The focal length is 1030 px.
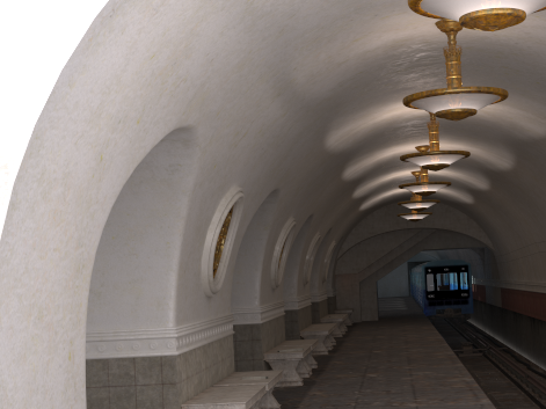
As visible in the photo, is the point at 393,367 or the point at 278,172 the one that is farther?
the point at 393,367

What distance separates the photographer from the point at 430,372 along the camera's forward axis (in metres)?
16.3

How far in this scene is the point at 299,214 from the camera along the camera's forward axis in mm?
18040

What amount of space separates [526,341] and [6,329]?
24886 millimetres

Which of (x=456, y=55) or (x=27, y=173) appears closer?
(x=27, y=173)

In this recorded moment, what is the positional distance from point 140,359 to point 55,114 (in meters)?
4.50

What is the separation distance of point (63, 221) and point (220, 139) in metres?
3.32

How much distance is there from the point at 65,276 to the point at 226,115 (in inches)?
117

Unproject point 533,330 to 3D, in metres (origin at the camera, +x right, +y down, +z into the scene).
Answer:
(6.96, 3.37, 26.99)

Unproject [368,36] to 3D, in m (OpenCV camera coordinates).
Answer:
(0.90, -1.59, 9.77)

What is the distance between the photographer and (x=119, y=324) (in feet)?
31.4

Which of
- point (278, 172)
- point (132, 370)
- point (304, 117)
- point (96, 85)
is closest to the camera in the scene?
point (96, 85)

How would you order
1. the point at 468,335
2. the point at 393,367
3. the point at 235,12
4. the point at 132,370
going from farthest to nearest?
the point at 468,335, the point at 393,367, the point at 132,370, the point at 235,12

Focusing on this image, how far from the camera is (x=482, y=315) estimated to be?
140 ft

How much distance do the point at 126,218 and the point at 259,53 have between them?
83.8 inches

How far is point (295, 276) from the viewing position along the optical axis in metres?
21.4

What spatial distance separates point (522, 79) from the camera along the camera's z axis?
12225 mm

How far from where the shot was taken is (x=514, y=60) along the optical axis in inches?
449

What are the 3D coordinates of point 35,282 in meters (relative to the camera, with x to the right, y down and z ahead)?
(-1.32, 0.44, 5.80)

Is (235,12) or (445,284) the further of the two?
(445,284)

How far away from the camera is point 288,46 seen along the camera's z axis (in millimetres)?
8658

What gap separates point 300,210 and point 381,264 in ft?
58.9

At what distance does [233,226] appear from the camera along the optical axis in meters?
11.6
